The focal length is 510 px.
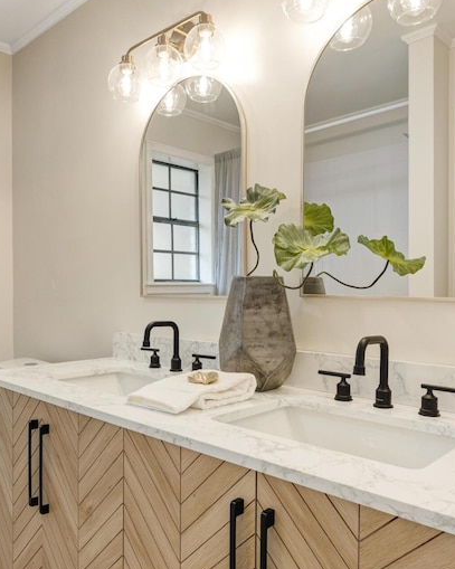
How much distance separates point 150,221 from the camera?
1.98m

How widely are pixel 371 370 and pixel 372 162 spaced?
1.79 ft

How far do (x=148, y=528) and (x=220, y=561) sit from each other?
210 millimetres

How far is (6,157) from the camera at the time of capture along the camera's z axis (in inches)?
110

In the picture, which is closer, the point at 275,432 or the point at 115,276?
the point at 275,432

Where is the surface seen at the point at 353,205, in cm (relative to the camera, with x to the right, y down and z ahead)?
(34, -21, 144)

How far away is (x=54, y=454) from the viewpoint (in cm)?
133

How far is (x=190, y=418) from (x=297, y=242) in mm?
575

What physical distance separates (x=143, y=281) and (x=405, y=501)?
57.7 inches

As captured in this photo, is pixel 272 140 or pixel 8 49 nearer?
pixel 272 140

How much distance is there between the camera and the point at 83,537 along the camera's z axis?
1216 millimetres

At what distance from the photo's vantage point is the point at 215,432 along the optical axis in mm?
994

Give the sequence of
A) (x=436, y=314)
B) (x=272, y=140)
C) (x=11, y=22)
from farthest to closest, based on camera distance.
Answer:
(x=11, y=22) → (x=272, y=140) → (x=436, y=314)

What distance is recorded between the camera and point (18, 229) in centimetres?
275

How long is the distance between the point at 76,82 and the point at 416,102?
5.29 ft

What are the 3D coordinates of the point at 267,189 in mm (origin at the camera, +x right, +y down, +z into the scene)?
(110, -264, 1489)

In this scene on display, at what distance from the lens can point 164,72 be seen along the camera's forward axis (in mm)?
1830

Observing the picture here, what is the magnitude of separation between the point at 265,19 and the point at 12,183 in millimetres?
1746

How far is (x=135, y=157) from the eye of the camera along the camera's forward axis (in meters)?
2.06

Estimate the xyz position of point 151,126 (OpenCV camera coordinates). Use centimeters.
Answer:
(-29, -60, 200)

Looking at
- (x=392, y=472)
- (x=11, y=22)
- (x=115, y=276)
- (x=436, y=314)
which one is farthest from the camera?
(x=11, y=22)

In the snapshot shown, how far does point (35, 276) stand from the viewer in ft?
8.54

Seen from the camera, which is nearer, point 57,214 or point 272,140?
point 272,140
